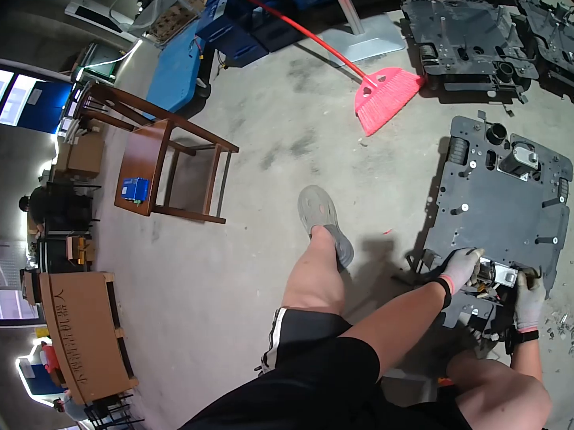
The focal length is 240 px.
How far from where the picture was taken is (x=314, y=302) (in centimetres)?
37.4

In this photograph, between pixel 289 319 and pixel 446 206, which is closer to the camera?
pixel 289 319

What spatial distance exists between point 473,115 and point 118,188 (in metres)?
1.439

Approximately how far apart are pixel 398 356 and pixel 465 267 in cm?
25.8

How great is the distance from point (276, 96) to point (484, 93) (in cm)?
86.0

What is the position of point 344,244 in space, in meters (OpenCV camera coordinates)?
(0.184, 0.095, 0.766)

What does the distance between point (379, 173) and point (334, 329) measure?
0.581 metres

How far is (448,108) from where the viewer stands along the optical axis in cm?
64.5

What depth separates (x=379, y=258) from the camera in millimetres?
741

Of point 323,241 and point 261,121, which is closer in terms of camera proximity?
point 323,241

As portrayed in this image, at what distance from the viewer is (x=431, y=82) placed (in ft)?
1.917

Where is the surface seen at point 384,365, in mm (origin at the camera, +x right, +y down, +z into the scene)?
(131, 212, 272)

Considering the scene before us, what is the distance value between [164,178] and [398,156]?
51.50 inches

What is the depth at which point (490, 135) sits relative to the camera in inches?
17.86

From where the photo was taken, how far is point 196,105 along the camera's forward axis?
1234 mm

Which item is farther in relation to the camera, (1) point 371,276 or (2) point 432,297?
(1) point 371,276

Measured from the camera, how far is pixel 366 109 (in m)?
0.749

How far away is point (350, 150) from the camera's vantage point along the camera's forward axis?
824 mm

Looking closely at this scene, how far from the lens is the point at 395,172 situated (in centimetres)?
73.5

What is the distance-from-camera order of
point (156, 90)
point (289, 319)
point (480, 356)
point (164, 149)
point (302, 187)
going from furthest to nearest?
1. point (156, 90)
2. point (302, 187)
3. point (164, 149)
4. point (480, 356)
5. point (289, 319)

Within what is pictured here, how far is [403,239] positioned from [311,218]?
303 millimetres

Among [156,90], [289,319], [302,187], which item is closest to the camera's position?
[289,319]

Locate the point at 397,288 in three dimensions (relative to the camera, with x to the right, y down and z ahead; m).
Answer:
(0.355, 0.239, 0.702)
